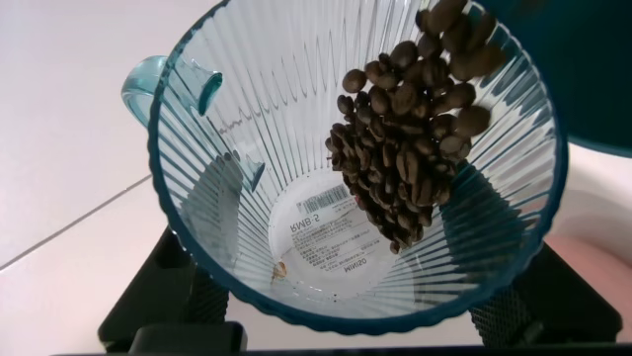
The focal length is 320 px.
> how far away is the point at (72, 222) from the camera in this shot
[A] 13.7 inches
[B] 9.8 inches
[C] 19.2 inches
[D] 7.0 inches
A
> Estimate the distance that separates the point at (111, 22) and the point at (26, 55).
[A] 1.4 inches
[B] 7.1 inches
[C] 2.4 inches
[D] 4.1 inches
D
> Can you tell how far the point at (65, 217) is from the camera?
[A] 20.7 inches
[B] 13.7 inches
B
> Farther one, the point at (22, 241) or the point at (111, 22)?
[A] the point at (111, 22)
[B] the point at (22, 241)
A
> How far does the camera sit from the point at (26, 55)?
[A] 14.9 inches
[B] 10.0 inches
A
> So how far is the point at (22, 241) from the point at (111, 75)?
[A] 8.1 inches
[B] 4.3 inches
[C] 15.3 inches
A
